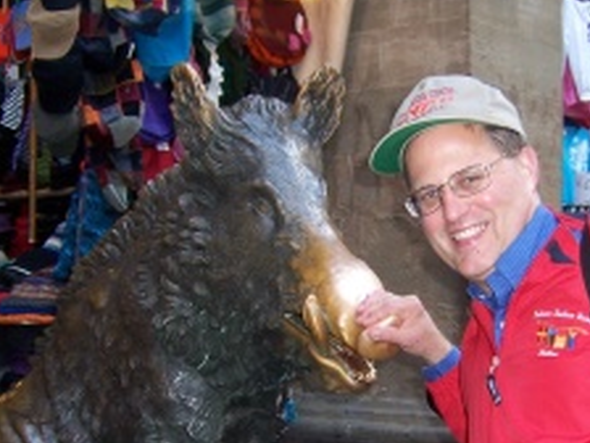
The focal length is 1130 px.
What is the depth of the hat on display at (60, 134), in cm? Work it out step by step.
Edge pixels: (37, 102), (70, 157)
Real size ≈ 29.8 cm
Apparent size = sqrt((70 - 37)^2 + (157 - 102)^2) = 64 px
Depth = focal length * real size / apparent size = 1130 * 29.8 / 64 = 526.2 cm
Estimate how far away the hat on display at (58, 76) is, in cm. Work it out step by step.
Edge pixels: (70, 49), (69, 112)
Real size ≈ 28.4 cm
Apparent size = sqrt((70 - 69)^2 + (112 - 49)^2) = 63 px
Depth = focal length * real size / apparent size = 1130 * 28.4 / 63 = 509.4 cm
